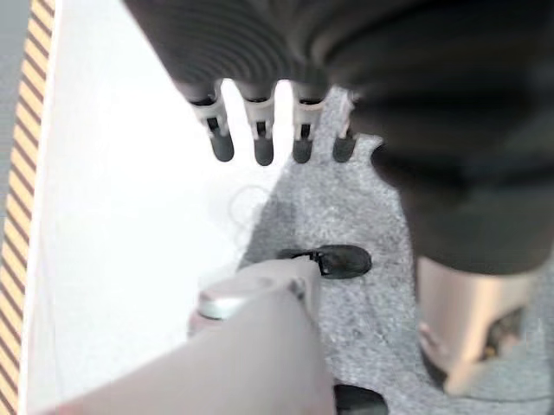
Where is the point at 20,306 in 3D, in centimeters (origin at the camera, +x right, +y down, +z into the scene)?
(-65.1, 20.6, 67.0)

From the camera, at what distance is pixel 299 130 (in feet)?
0.519

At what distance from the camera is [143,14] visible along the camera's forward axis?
0.199 feet

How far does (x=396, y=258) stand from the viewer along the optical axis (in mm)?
548

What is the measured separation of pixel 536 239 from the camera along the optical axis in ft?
0.216

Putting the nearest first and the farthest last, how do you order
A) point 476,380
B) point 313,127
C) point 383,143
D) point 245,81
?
point 383,143
point 245,81
point 313,127
point 476,380

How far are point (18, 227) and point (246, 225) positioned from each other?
0.598 meters

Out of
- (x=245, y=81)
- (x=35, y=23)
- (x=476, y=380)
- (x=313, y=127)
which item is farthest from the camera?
(x=35, y=23)

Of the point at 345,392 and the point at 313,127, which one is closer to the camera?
the point at 313,127

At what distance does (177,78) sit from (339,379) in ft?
1.979

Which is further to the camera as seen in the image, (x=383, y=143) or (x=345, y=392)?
(x=345, y=392)

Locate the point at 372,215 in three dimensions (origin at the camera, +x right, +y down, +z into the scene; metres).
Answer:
(0.185, -0.016, 0.557)

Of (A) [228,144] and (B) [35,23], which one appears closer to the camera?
(A) [228,144]

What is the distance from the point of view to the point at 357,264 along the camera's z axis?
531mm

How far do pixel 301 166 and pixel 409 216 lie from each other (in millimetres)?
524

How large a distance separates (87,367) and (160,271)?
0.954ft

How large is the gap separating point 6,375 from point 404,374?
0.939 metres

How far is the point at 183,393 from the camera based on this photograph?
110mm

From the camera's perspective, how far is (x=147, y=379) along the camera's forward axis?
0.114m

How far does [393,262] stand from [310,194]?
0.218m

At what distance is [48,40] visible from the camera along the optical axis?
70.6 cm

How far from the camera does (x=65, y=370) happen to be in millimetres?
645

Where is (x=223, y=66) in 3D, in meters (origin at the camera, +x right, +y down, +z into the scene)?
(-0.017, -0.046, 0.080)
